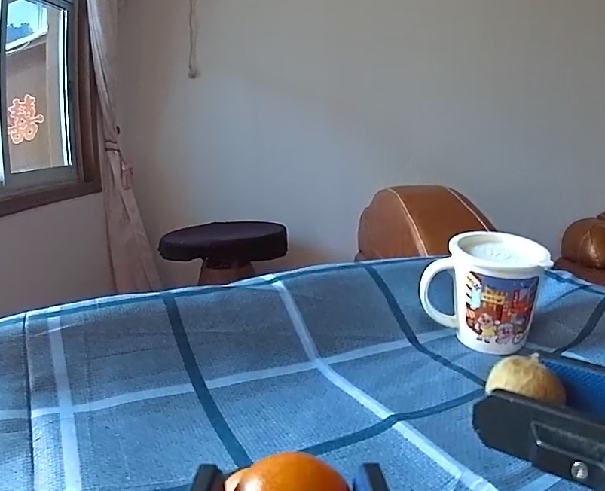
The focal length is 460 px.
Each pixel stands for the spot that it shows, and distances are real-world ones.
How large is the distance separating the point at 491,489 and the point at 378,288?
0.868 ft

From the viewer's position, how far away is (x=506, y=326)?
390 millimetres

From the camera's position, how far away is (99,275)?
86.13 inches

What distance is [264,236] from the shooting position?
2049mm

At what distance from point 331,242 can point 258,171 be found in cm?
55.8

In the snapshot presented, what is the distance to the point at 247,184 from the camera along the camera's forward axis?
2500 millimetres

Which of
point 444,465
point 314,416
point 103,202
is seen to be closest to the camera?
point 444,465

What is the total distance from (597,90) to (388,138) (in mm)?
1382

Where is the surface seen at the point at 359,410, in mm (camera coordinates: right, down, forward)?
(41, 114, 304)

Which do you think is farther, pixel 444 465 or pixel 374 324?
pixel 374 324

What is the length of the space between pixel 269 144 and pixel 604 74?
209.0cm

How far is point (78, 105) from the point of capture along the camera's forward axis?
2.058m

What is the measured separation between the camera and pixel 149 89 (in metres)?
2.408

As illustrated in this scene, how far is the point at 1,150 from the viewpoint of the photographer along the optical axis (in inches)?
59.35

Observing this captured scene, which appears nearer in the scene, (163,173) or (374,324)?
(374,324)

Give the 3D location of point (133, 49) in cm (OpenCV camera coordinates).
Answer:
(-92.6, -117.9, 236.5)

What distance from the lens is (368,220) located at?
74.90 inches

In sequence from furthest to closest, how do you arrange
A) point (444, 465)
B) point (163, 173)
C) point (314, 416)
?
point (163, 173) > point (314, 416) > point (444, 465)

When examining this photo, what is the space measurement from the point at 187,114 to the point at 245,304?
2.254 metres

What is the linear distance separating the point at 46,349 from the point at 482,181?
247.0cm

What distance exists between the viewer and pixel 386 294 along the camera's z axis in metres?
0.455

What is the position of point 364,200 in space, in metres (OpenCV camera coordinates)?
(0.332, -0.250, 2.495)

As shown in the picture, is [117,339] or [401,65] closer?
[117,339]
